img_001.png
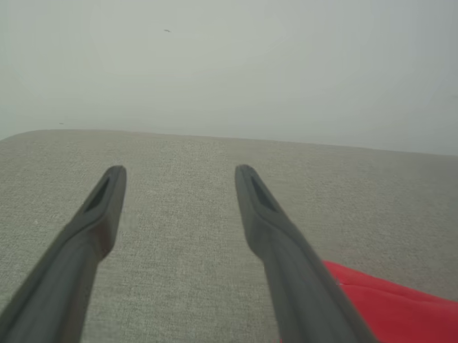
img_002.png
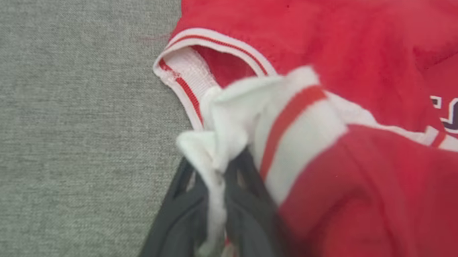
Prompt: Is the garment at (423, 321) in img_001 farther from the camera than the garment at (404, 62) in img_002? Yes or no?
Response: Yes.

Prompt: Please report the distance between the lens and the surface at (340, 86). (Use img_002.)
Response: Roughly 17.4 cm.

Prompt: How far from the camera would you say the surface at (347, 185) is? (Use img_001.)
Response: Roughly 38.9 cm.

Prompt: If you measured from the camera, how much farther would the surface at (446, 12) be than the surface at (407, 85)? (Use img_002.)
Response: Roughly 3.4 cm.

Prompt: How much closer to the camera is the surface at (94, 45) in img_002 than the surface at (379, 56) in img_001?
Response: 42.8 cm.

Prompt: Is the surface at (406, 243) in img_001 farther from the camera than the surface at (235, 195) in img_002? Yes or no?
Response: Yes.

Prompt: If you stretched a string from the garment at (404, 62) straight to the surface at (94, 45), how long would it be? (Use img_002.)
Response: Roughly 16.6 cm.

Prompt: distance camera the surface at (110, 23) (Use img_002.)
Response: Roughly 18.3 cm.

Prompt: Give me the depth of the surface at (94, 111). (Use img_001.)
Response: Roughly 64.3 cm.

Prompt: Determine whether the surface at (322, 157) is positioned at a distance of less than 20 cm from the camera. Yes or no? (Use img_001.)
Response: No.

